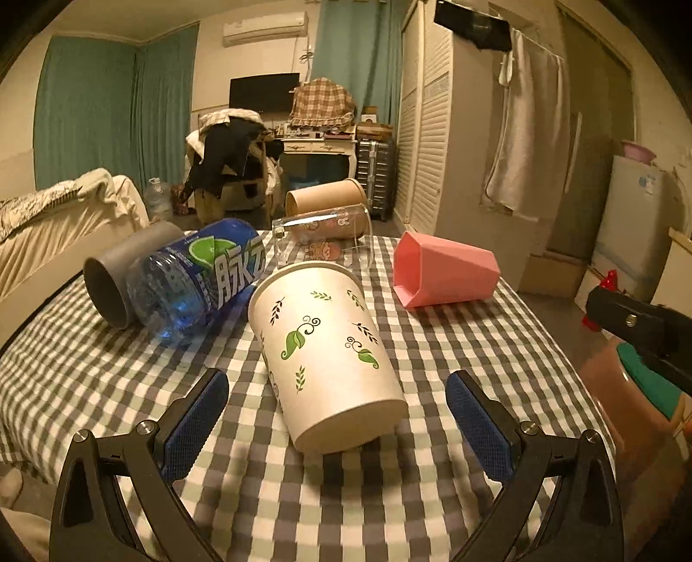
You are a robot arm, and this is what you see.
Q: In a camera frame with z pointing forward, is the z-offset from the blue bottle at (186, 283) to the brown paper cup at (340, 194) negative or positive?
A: Positive
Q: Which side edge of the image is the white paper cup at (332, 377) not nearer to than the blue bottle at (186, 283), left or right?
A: Left
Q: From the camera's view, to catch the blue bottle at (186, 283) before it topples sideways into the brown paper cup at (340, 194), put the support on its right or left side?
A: Right
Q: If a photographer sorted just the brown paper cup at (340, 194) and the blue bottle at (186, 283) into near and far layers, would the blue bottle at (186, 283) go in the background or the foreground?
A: The foreground
